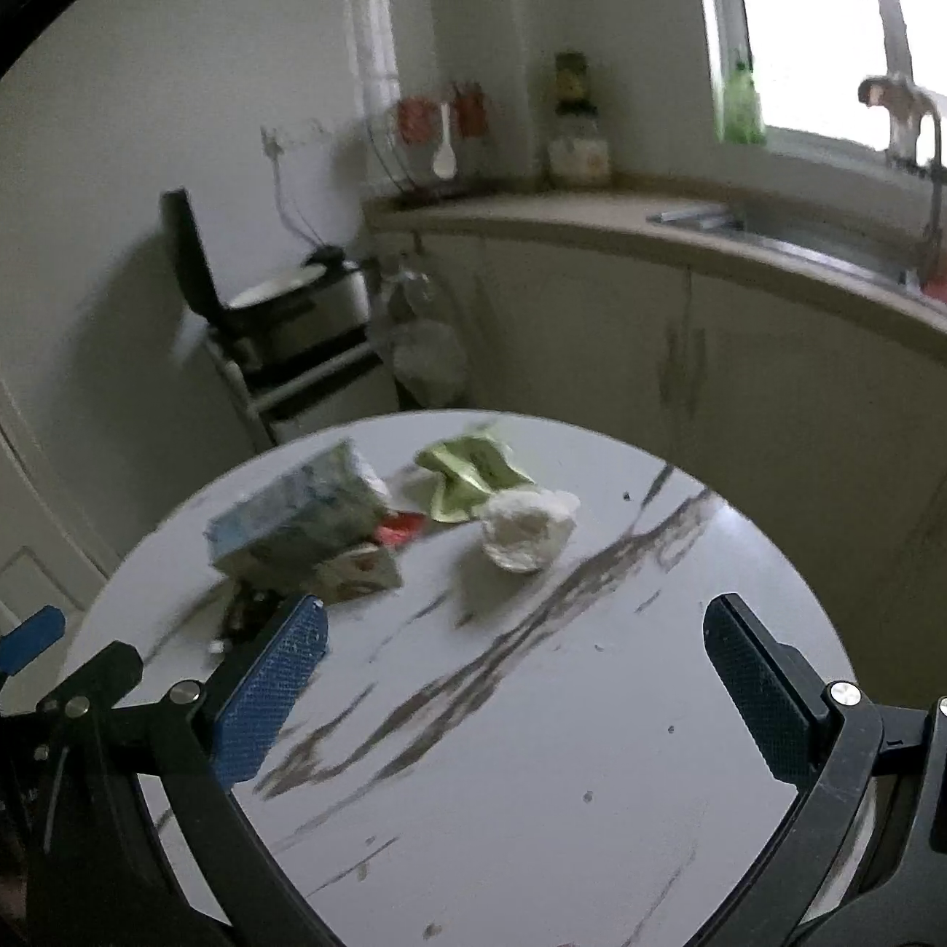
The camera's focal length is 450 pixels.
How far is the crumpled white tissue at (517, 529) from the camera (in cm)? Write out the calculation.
True span ≈ 5.5 cm
Opposite edges: (481, 529), (574, 529)
Span in the image = 574 − 481 = 93 px
Depth = focal length × true span ÷ span in the image = 450 × 5.5 ÷ 93 = 26.6 cm
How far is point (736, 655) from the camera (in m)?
0.089
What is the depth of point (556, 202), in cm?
81.3
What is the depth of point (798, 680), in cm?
6.9
